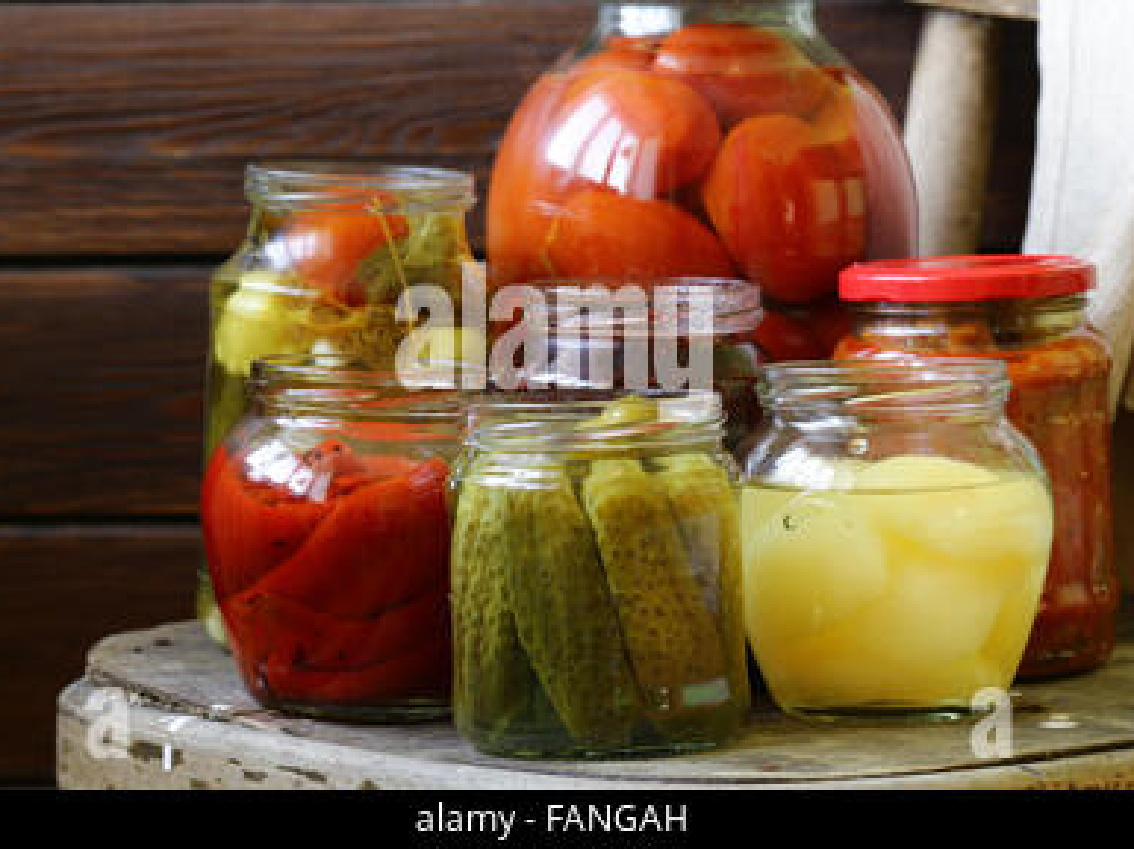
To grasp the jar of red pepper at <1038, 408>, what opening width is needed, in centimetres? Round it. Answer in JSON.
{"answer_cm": 9}

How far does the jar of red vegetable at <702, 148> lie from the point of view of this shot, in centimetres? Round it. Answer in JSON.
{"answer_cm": 100}

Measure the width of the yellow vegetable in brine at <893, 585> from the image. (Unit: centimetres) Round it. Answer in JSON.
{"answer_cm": 10}

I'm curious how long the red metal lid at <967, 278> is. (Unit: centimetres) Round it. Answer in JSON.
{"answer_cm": 9}

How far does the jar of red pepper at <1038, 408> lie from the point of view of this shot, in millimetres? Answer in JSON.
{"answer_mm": 985}

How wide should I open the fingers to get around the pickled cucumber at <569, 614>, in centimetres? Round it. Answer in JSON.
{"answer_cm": 3}

